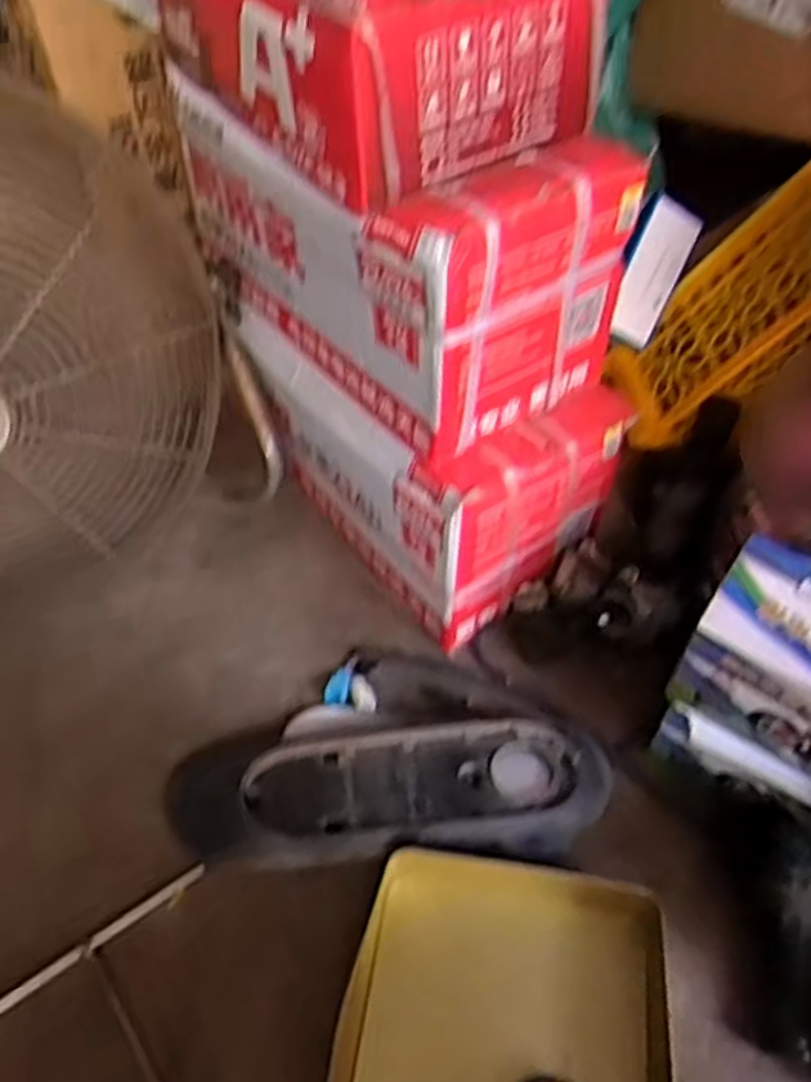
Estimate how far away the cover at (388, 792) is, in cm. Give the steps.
Opposite edges: (164, 801), (612, 786)
Physical span ≈ 38.0 cm
Apparent span = √((612 - 164)² + (801 - 786)²) = 448 px
Focal length ≈ 840 px
Depth = focal length × physical span / apparent span = 840 × 38.0 / 448 = 71.2 cm
